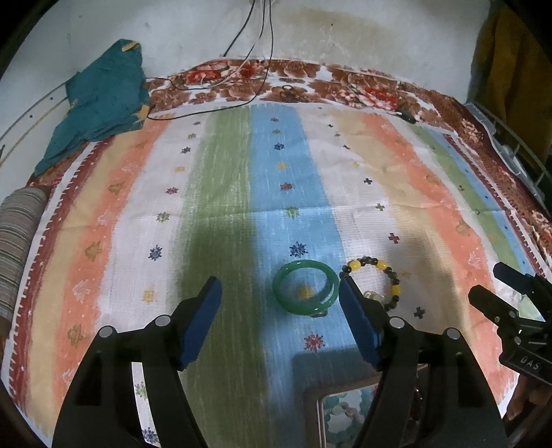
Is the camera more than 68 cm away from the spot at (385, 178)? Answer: Nope
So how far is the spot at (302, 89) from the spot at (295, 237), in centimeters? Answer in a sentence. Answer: The distance of the spot at (302, 89) from the spot at (295, 237) is about 57.7 cm.
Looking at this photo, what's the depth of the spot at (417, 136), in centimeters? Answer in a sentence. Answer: Looking through the camera, the spot at (417, 136) is about 51.0 cm away.
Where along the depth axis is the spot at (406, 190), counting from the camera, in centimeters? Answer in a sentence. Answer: Relative to the camera, the spot at (406, 190) sits at a depth of 34.2 cm.
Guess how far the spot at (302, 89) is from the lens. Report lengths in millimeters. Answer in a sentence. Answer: Along the camera's viewing axis, the spot at (302, 89) is 596 mm out.
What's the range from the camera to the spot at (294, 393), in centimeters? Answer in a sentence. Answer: The range from the camera to the spot at (294, 393) is 16.0 cm.
